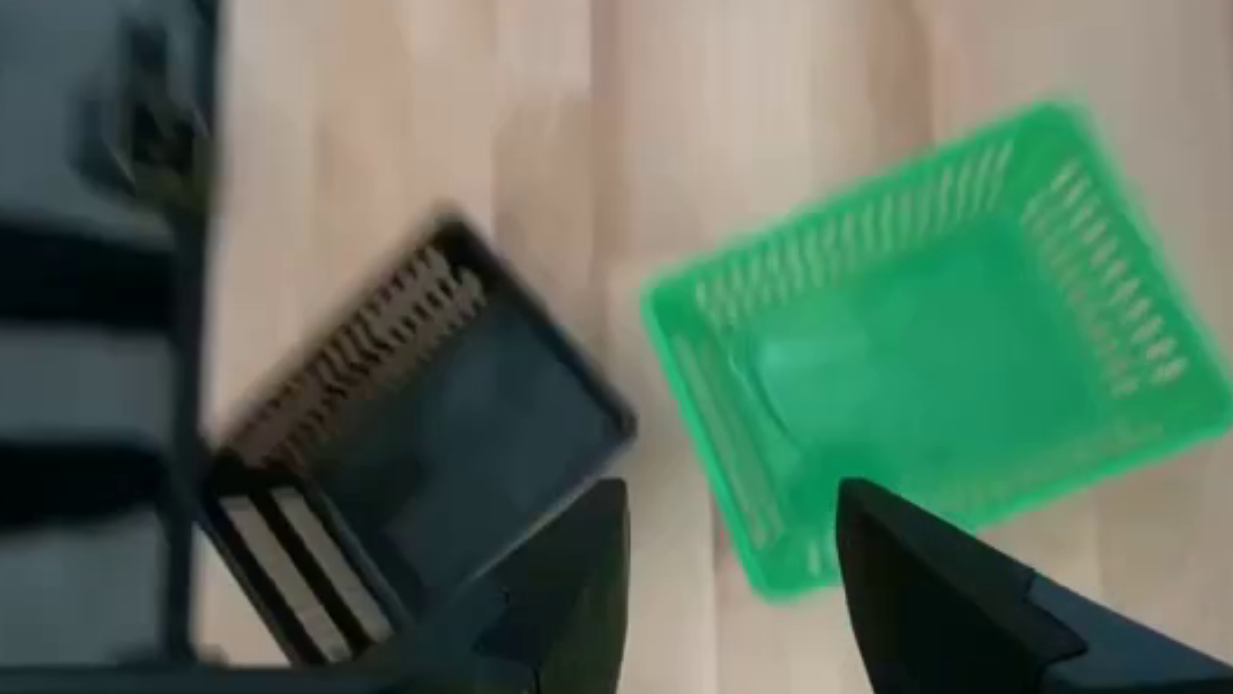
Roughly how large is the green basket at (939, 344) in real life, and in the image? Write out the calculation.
True span ≈ 15.1 cm
Opposite edges: (699, 447), (1158, 257)
Span in pixels = √((1158 − 699)² + (447 − 257)²) = 497 px
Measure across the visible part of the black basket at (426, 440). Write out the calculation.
True span ≈ 15.4 cm
Opposite edges: (252, 597), (547, 317)
Span in pixels = √((547 − 252)² + (597 − 317)²) = 407 px
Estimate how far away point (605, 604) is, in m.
0.083
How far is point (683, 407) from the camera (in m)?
0.252
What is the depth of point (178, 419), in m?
0.362
